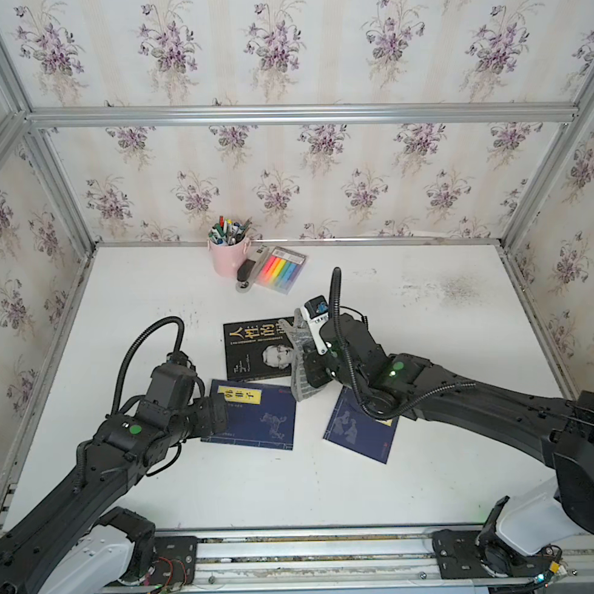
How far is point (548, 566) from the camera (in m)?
0.716
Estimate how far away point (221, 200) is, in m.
1.183
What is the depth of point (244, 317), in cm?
107.6
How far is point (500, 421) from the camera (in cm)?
49.9
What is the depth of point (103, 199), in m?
1.168
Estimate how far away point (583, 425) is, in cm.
45.1
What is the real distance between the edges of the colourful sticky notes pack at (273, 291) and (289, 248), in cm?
13.8
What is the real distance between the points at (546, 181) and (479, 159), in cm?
17.4
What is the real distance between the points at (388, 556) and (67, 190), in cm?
107.5
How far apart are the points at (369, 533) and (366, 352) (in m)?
0.373
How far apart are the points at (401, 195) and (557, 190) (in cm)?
37.1
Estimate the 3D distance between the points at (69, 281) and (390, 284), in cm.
85.9
